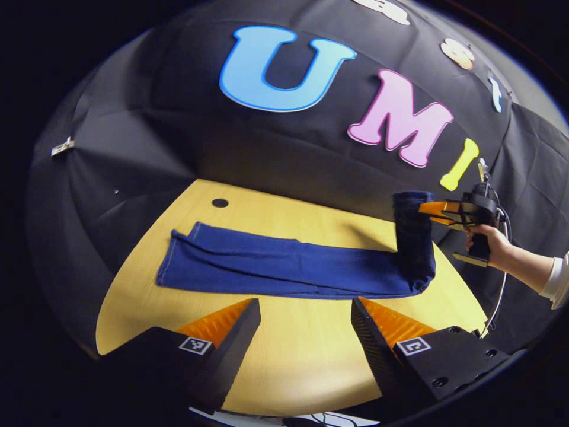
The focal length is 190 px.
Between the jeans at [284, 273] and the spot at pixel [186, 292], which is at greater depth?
The jeans at [284, 273] is the more distant one.
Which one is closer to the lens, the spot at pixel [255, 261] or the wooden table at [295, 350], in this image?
Closer: the wooden table at [295, 350]
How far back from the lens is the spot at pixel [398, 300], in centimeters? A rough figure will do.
I'd estimate 40 centimetres.
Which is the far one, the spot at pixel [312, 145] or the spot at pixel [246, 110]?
The spot at pixel [312, 145] is the farther one.
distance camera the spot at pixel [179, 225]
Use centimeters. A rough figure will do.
The camera is 45 centimetres from the spot at pixel [179, 225].
